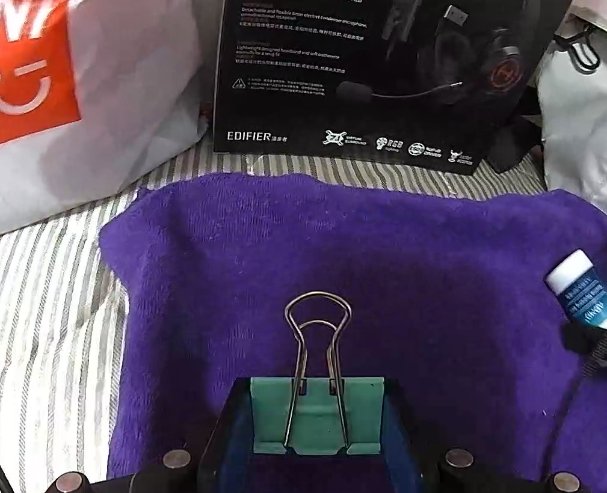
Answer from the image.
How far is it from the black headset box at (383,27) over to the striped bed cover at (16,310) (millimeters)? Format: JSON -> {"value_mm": 253}
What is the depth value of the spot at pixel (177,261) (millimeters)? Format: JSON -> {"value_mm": 152}
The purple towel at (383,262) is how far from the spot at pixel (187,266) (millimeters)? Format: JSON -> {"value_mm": 102}
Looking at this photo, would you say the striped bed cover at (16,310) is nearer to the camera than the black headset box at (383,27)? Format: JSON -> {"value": true}
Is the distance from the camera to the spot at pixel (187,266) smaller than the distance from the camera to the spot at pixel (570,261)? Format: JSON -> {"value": true}
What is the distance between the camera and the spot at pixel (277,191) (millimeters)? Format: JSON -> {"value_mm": 177}
